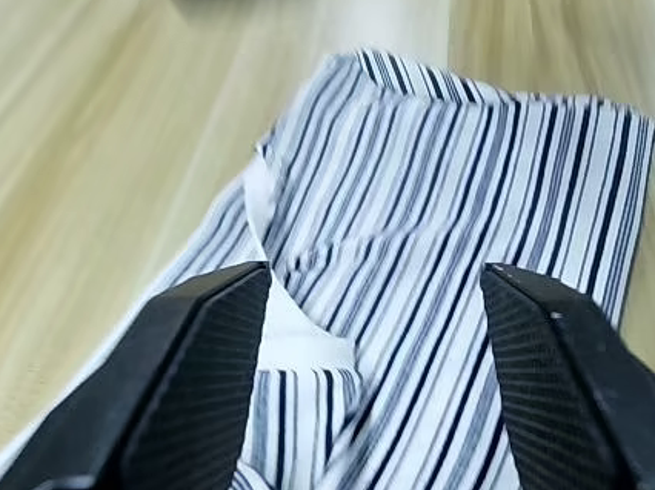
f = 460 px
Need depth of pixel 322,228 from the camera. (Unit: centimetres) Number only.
26.9
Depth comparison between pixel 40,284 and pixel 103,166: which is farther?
pixel 103,166
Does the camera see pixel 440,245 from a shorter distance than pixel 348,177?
Yes.
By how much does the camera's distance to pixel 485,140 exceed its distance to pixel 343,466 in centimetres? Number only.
7.5
